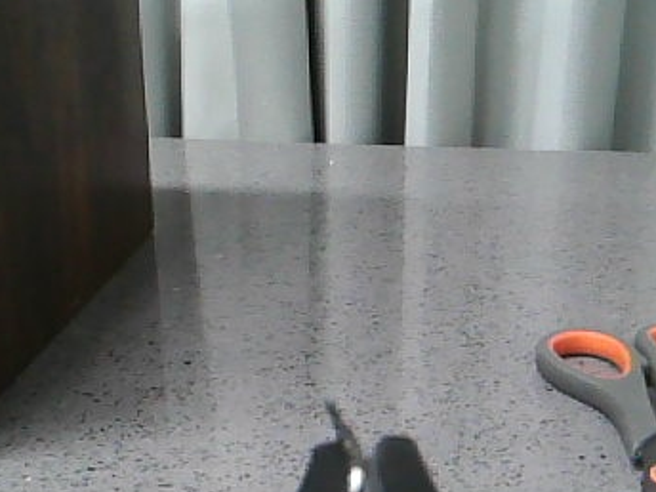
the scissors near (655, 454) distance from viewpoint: 12 in
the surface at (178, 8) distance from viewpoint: 30 in
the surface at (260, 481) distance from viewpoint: 12 in
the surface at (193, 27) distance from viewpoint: 29 in
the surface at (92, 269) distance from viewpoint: 17 in
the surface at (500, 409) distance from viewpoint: 14 in
